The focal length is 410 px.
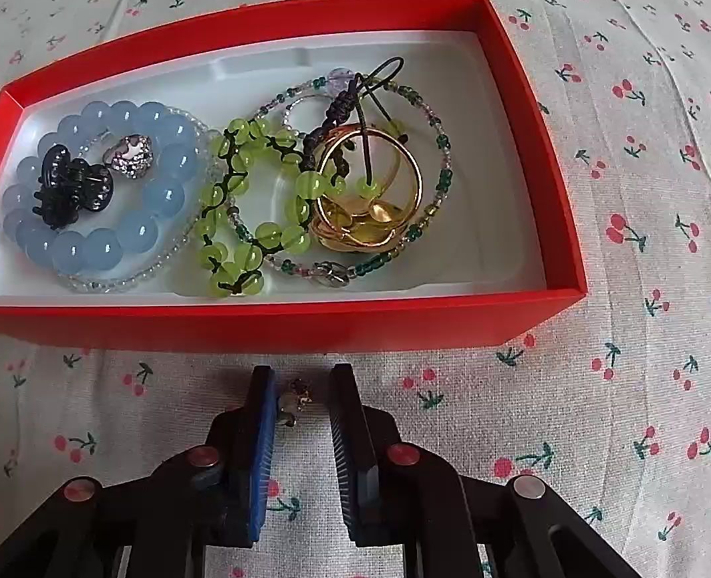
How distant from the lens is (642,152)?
136 mm

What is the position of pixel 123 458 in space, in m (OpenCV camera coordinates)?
(-0.079, 0.061, 0.118)

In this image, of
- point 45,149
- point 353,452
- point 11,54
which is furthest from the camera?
point 11,54

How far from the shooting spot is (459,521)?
0.063m

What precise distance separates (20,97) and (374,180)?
14.2 centimetres

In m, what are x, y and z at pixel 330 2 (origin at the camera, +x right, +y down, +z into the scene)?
(-0.005, -0.082, 0.097)

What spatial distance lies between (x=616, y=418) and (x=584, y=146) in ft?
0.334

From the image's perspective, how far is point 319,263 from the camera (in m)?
0.095

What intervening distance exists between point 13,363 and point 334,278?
0.462 ft

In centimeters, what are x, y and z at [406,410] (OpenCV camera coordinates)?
(1.6, 3.6, 11.9)

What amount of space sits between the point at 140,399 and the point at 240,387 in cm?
3.7

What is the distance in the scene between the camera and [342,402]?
0.326ft

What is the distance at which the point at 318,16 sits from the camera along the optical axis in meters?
0.102

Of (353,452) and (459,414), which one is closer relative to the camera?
(353,452)

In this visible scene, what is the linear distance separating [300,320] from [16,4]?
0.376 m

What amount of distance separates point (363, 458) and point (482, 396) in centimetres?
5.3

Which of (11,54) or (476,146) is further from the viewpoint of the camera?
(11,54)

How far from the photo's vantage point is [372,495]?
0.240ft

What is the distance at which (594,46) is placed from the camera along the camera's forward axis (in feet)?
0.484

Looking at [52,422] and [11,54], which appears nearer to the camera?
[52,422]

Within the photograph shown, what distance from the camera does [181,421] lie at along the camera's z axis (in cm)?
12.0

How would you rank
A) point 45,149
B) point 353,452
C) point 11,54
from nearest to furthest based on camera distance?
point 353,452, point 45,149, point 11,54

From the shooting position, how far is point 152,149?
105 millimetres
